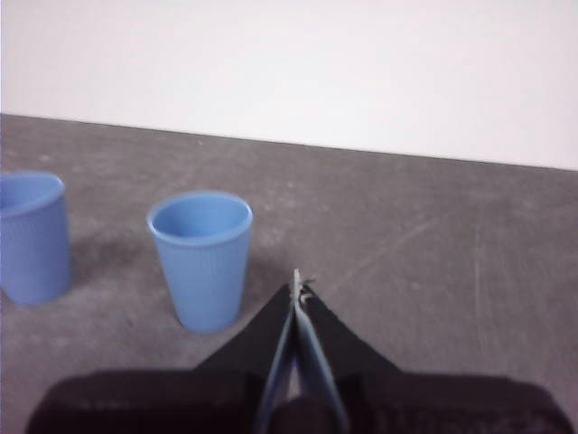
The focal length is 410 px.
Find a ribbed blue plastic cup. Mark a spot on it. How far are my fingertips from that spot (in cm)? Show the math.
Where the fingertips would meet: at (295, 294), depth ≈ 13.4 cm
Ribbed blue plastic cup: at (200, 228), depth ≈ 37.9 cm
Forward = object depth - fingertip depth = 37.9 - 13.4 = 24.5 cm
Right of the fingertips ≈ -8.9 cm
Down from the fingertips ≈ -1.4 cm
Distance = √(forward² + right² + down²) = √(24.5² + (-8.9)² + (-1.4)²) = 26.1 cm
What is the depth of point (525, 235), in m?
0.525
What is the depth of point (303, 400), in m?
0.079
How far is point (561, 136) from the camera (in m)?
0.710
